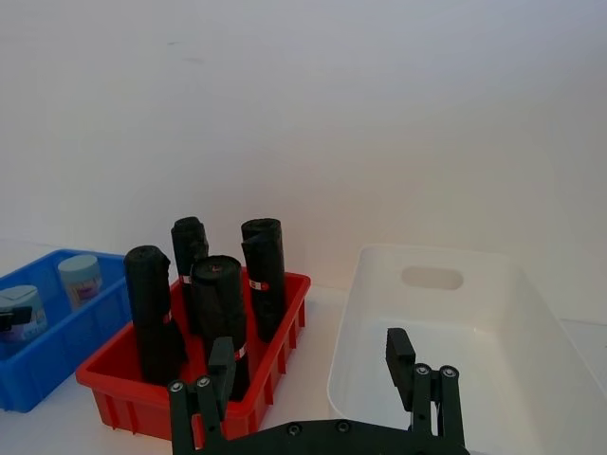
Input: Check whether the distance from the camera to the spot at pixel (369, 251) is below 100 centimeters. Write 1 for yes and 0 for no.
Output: 1
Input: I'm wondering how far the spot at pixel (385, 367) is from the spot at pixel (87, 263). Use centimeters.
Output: 42.7 centimeters
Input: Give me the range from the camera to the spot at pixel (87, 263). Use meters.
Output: 0.524 meters
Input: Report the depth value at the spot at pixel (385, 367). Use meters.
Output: 0.446 meters
